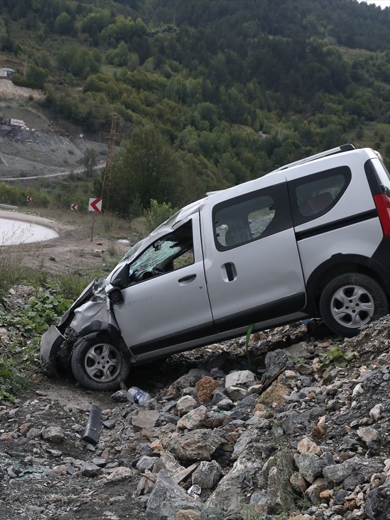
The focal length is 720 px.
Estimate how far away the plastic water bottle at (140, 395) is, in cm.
803.9
